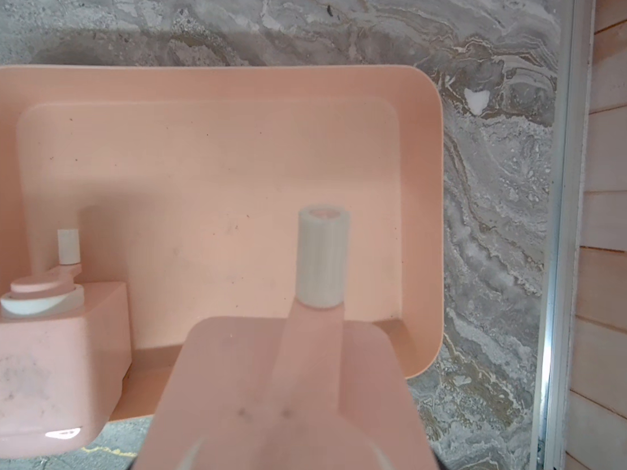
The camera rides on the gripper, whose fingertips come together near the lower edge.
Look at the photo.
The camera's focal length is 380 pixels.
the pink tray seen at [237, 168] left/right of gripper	Left
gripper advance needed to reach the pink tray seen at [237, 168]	7 in
